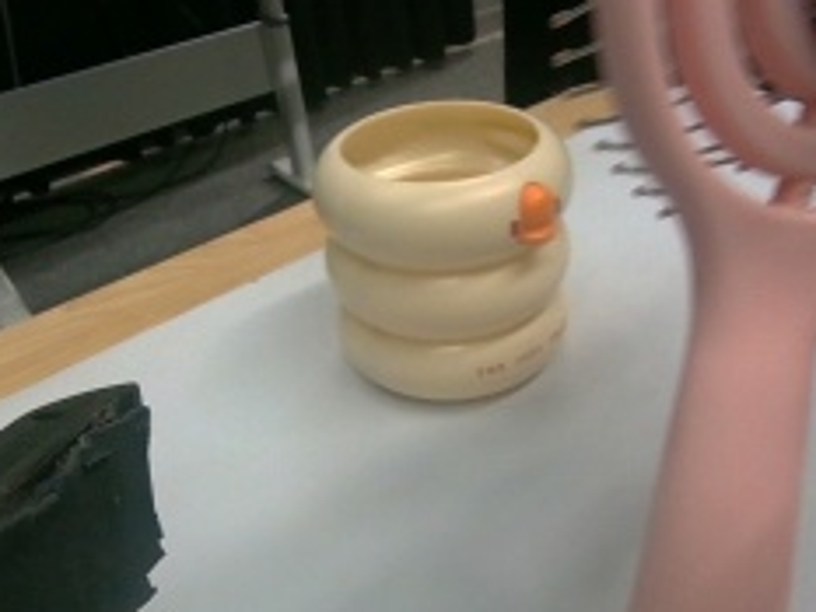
**the cream ringed holder, width
No need to be exact. Tell me briefly.**
Around 10 centimeters across.

**From the camera, how far is the cream ringed holder? No need to be exact. Tell me briefly.**
27 centimeters or so.

